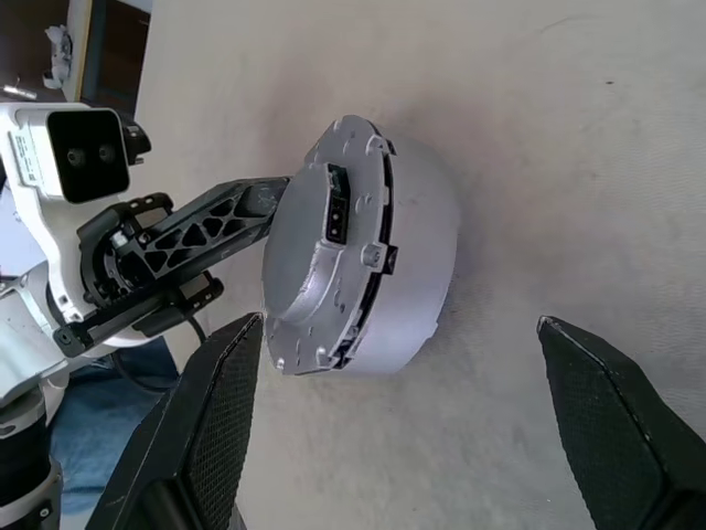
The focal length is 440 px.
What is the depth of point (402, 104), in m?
0.171
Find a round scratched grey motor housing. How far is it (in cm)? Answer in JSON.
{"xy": [361, 247], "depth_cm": 11.1}
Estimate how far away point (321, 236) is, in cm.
11.7
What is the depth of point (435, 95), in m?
0.158
